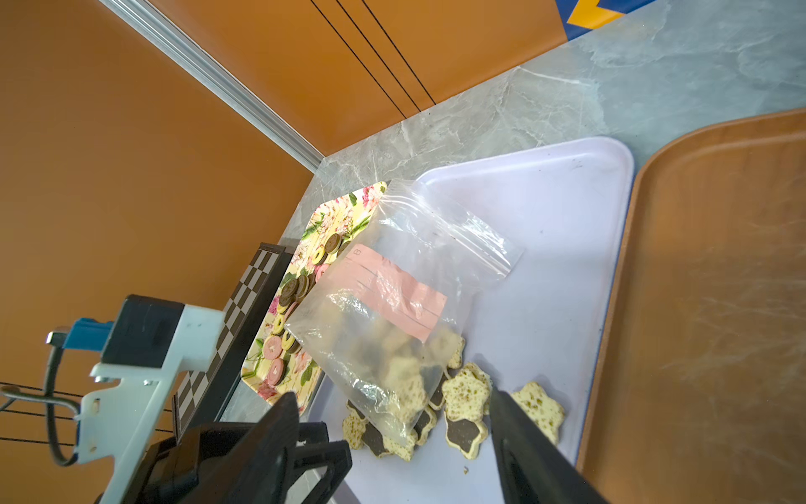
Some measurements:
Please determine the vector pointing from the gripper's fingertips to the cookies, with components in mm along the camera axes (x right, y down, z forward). (46, 38, 86)
